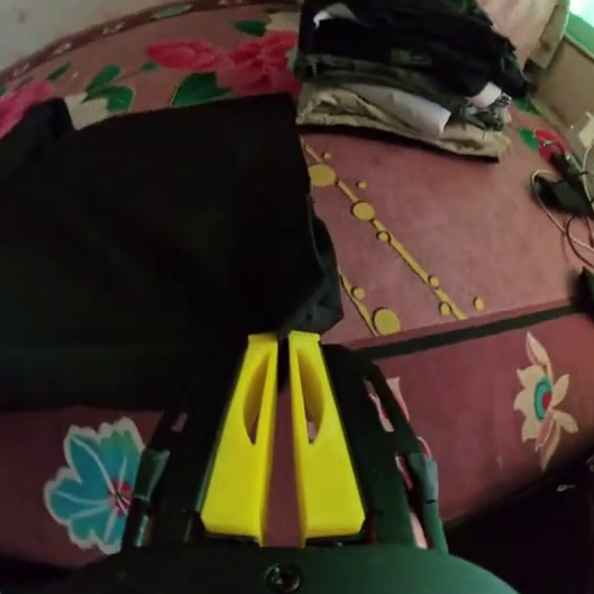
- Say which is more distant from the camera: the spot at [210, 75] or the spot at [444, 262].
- the spot at [210, 75]
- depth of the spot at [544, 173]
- 55.8 centimetres
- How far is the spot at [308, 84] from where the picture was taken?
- 48.7 centimetres
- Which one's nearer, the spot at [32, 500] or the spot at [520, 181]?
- the spot at [32, 500]
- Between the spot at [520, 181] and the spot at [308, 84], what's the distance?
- 44.5 centimetres
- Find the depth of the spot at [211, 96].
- 61.4 centimetres
